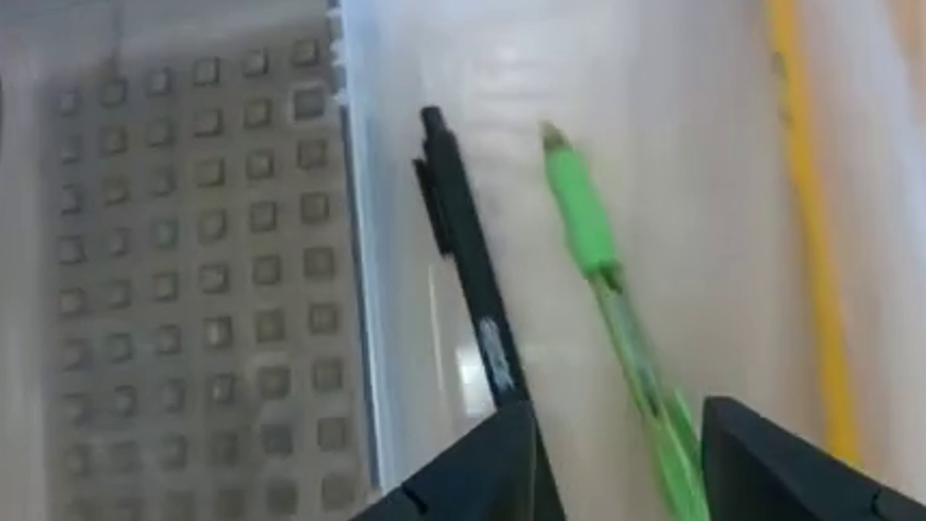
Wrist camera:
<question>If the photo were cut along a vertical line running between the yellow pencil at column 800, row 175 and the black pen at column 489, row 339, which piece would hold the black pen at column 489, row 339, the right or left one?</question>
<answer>left</answer>
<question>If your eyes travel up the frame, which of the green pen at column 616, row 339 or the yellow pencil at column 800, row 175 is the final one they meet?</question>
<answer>the yellow pencil</answer>
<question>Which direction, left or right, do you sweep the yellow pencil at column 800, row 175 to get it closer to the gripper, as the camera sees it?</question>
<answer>left</answer>
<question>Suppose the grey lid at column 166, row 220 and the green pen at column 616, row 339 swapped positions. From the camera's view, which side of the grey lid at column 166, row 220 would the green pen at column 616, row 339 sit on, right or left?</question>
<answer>left</answer>
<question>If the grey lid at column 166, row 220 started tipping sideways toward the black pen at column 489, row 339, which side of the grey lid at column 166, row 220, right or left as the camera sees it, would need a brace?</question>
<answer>right</answer>
